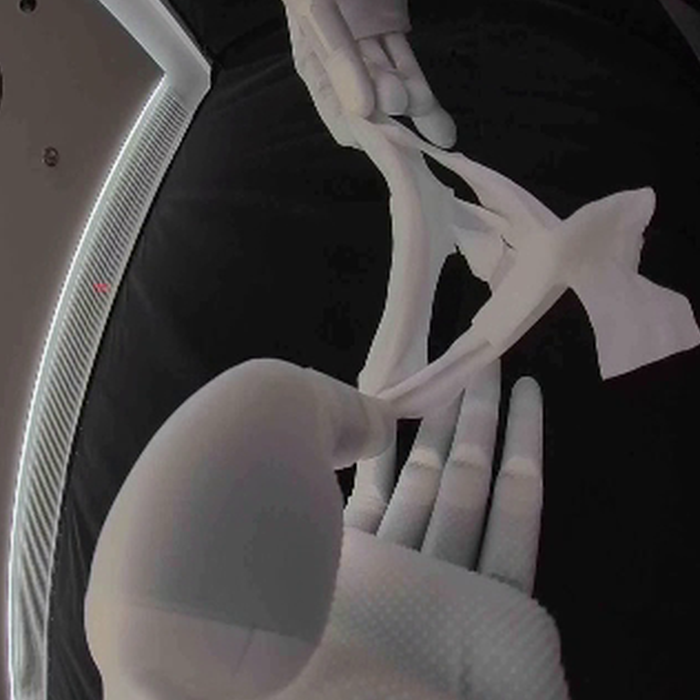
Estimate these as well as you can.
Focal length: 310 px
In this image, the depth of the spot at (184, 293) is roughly 83.1 cm.
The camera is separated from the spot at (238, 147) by 94.9 cm.
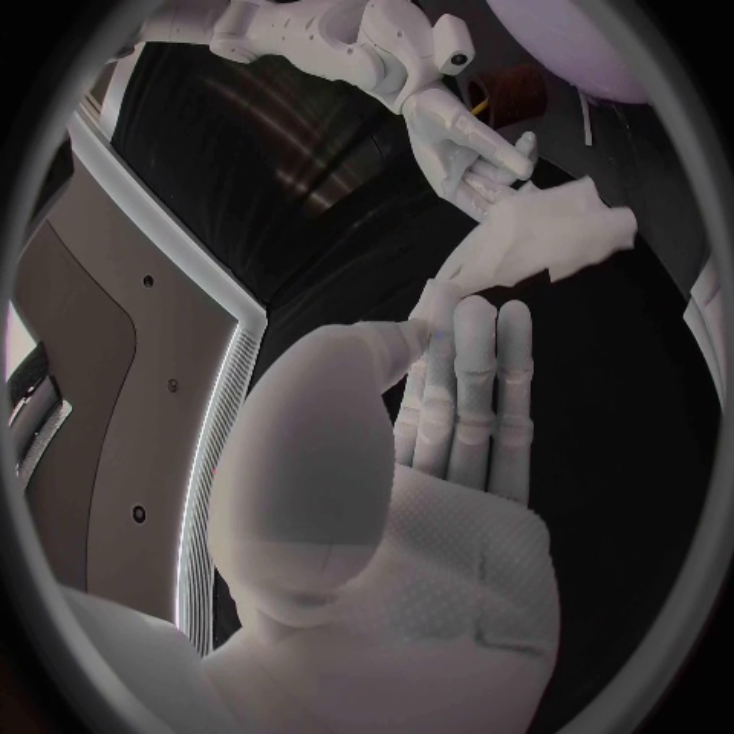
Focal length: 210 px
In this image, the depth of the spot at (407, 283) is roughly 78.5 cm.
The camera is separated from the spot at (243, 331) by 137.5 cm.
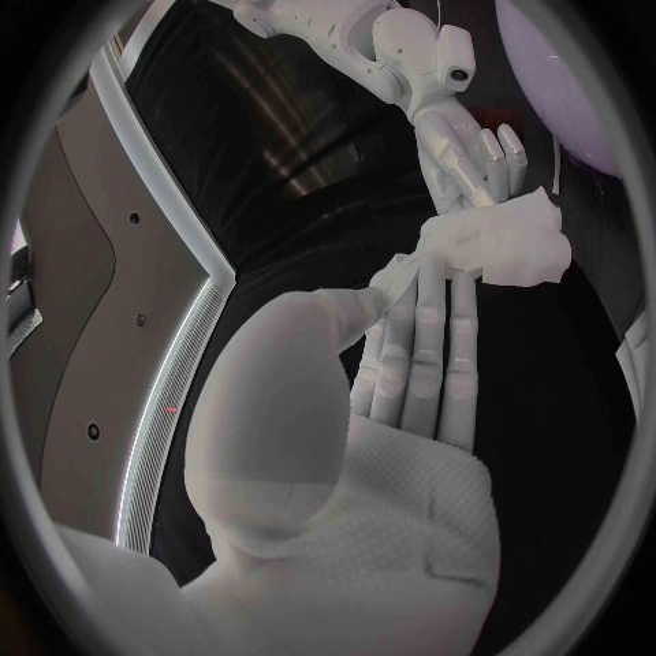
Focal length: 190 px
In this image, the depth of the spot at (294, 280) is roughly 106.2 cm.
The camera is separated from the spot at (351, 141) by 90.0 cm.
